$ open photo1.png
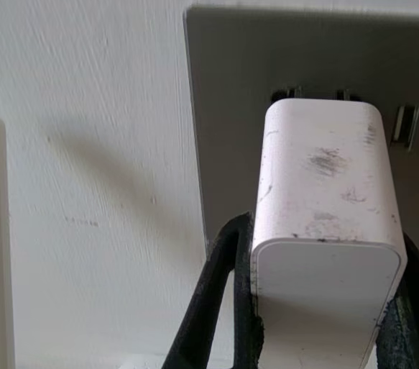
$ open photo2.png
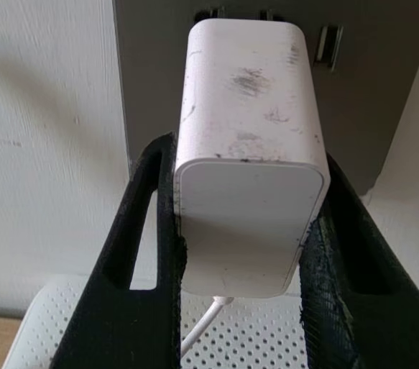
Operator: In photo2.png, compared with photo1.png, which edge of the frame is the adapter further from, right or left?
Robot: Right.
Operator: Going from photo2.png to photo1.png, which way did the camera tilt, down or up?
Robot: Up.
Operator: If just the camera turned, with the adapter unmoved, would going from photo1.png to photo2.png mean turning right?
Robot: Yes.
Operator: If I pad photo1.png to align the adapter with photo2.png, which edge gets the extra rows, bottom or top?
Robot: Bottom.
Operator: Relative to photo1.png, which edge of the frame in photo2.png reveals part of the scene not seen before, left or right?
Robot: Right.
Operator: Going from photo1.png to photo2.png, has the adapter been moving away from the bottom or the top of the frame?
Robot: The bottom.
